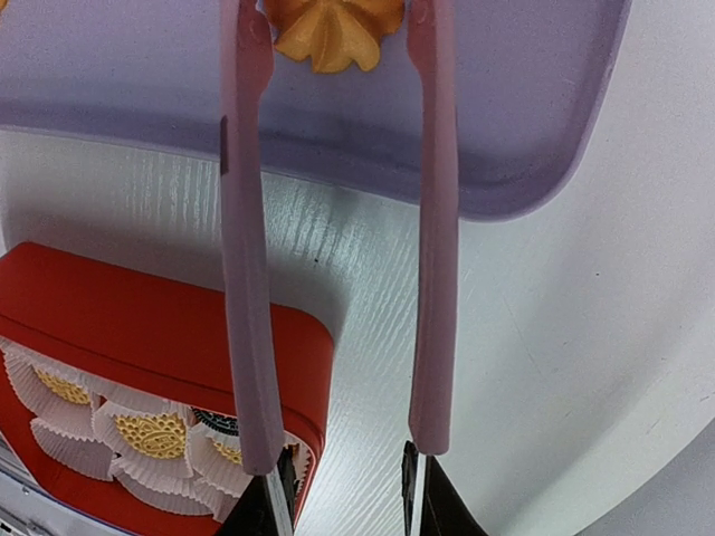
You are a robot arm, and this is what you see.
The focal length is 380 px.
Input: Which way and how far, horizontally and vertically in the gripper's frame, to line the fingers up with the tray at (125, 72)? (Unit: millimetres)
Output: left 80, then up 103
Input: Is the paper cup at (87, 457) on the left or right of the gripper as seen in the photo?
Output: left
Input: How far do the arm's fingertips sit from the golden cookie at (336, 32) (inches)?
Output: 4.7
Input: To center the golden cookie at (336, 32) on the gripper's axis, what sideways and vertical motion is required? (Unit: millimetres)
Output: left 2, then up 106
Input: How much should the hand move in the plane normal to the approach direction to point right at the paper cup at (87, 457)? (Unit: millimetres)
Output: left 191, then down 131
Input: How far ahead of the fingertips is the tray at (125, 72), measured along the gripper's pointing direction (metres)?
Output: 0.071
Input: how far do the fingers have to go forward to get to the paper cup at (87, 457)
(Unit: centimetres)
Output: 7.1
